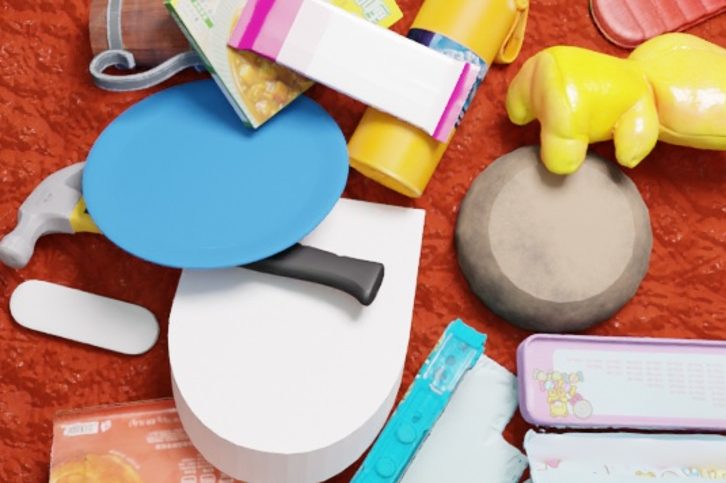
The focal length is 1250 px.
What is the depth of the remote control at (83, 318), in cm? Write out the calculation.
Edges: (10, 298), (158, 337)
True size parallel to the image plane ≈ 13.6 cm
Apparent size = √((158 − 10)² + (337 − 298)²) = 153 px
Depth = focal length × true size / apparent size = 1250 × 13.6 / 153 = 111.1 cm
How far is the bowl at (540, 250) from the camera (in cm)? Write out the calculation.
Edges: (454, 238), (652, 238)
True size parallel to the image plane ≈ 16.4 cm
Apparent size = 652 − 454 = 198 px
Depth = focal length × true size / apparent size = 1250 × 16.4 / 198 = 103.5 cm
